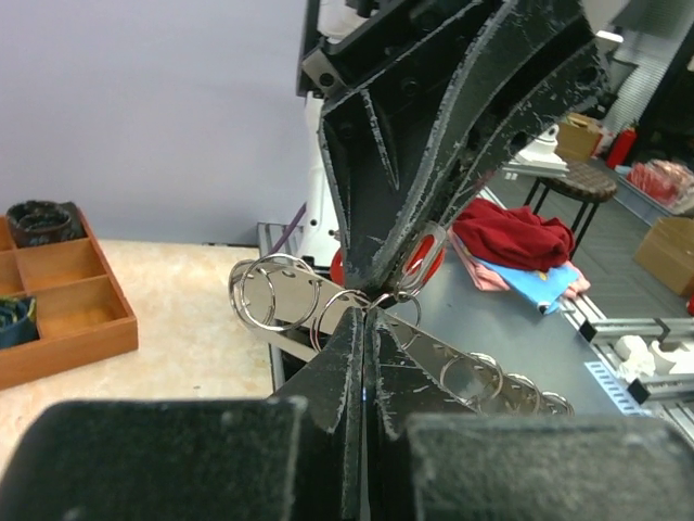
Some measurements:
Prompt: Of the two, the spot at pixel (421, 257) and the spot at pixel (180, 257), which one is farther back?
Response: spot at pixel (180, 257)

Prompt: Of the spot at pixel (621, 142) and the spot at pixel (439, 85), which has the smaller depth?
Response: spot at pixel (439, 85)

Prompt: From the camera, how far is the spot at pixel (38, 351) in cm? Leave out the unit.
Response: 48.0

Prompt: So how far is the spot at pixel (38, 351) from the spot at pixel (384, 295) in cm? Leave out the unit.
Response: 47.0

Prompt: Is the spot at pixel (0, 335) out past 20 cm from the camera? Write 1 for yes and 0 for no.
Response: 1

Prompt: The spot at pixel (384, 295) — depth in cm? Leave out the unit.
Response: 14.8

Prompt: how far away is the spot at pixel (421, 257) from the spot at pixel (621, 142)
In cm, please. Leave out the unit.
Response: 483.9

